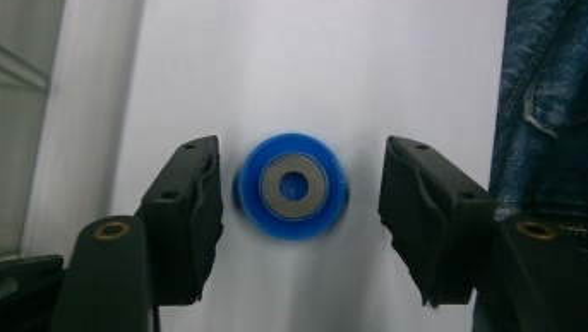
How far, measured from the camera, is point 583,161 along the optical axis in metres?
0.149

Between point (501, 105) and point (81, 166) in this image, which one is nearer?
point (81, 166)

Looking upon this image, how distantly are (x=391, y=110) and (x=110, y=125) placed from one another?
0.084m

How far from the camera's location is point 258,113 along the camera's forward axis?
0.112 m

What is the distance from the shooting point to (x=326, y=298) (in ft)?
0.358

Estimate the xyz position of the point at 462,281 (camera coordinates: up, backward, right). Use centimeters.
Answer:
(-2.3, -7.3, 3.3)

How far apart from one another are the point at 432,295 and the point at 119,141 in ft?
0.299

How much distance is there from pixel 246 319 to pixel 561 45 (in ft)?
0.587

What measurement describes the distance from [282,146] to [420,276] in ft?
0.162

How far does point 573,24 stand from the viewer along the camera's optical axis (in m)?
0.176

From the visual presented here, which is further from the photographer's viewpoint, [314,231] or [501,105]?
[501,105]

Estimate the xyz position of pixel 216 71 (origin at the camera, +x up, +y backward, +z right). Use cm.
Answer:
(2.8, -11.1, -2.3)

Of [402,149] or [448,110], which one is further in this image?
[448,110]

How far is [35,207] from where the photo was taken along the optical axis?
10.2 cm

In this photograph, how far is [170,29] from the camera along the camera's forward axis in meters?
0.111

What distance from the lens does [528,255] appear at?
0.060 meters

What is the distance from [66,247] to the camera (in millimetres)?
102

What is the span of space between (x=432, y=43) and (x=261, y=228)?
3.08 inches

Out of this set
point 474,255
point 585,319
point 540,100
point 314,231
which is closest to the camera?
point 585,319

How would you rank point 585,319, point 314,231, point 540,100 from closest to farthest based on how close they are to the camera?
1. point 585,319
2. point 314,231
3. point 540,100

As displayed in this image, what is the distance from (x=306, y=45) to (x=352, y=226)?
0.186 feet

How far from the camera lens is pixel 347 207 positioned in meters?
0.112

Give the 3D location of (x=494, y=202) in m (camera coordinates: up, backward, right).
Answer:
(-0.007, -0.068, 0.036)
